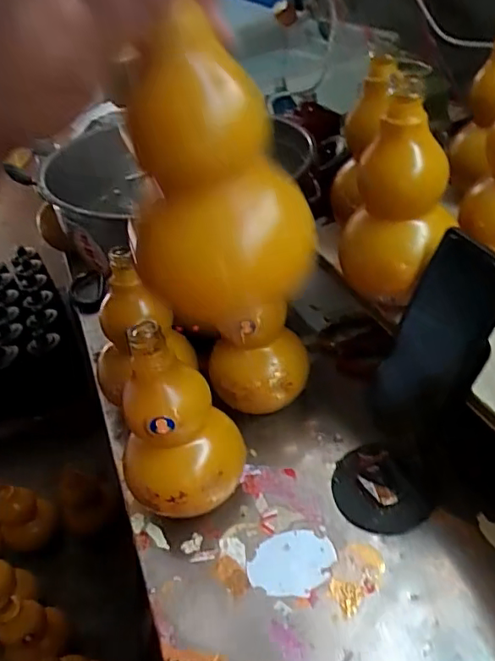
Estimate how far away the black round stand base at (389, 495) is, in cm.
50.1
